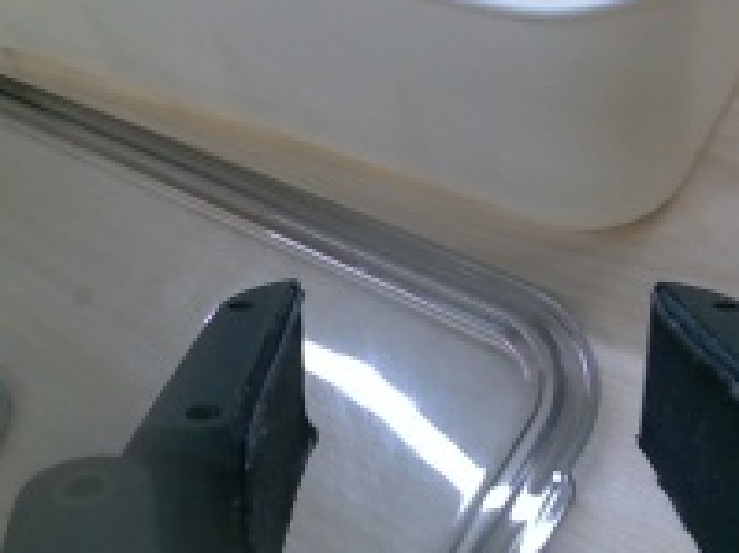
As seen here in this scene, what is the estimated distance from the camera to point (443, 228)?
0.705ft

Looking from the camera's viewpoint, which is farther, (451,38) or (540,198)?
(540,198)

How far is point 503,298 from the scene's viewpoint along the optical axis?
0.197 meters

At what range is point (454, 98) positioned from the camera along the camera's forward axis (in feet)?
0.578

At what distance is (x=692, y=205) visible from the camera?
19.7cm

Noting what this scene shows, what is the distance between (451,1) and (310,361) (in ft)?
0.311

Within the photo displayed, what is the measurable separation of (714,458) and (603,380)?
0.098 meters

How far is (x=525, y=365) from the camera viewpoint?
0.186 metres

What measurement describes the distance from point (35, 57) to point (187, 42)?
12.3 centimetres

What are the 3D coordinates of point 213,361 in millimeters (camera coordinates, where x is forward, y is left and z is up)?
(83, 16, -9)

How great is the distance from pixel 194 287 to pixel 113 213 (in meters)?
0.046

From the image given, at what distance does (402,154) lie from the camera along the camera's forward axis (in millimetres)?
212

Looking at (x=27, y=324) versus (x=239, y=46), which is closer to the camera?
(x=239, y=46)

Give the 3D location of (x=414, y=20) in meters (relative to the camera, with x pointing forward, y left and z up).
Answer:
(0.159, -0.009, 0.050)

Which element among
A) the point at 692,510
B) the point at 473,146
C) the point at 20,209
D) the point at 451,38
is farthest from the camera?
the point at 20,209

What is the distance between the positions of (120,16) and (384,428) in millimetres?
140

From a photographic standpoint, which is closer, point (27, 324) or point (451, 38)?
point (451, 38)

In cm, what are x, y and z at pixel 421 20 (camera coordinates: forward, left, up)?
(15.8, -1.0, 5.0)

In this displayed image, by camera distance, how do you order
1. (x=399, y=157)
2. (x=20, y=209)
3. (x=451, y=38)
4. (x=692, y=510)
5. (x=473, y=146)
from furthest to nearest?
(x=20, y=209), (x=399, y=157), (x=473, y=146), (x=451, y=38), (x=692, y=510)

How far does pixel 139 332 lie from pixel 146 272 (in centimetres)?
2.0

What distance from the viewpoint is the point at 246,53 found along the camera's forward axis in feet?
0.690

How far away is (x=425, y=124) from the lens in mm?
192

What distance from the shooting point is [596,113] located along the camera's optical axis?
0.528ft
